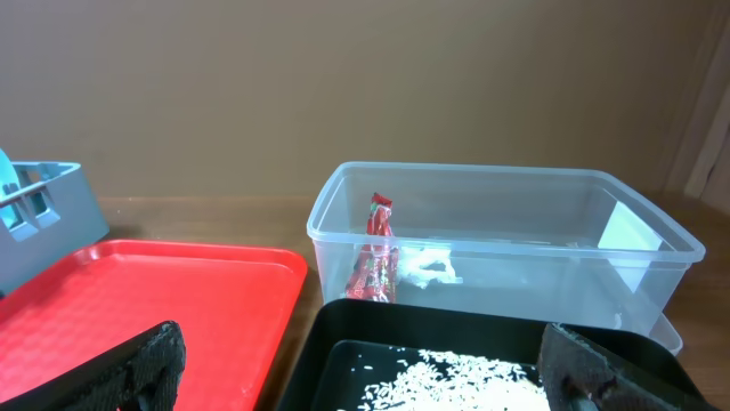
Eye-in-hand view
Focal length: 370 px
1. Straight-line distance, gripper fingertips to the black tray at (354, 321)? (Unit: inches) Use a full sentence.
The distance from the fingertips to the black tray at (354, 321) is 9.7 in.
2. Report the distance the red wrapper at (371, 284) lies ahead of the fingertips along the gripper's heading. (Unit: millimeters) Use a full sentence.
In the gripper's forward direction, the gap from the tips to the red wrapper at (371, 284) measures 190 mm.
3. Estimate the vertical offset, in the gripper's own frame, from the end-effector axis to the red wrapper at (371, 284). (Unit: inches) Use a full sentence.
In the gripper's own frame, the vertical correction needed to align with the red wrapper at (371, 284) is 4.9 in down.
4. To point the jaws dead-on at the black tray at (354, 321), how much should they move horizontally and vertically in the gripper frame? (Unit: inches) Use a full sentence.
The alignment correction needed for the black tray at (354, 321) in the end effector's frame is 0.3 in left and 6.3 in down.
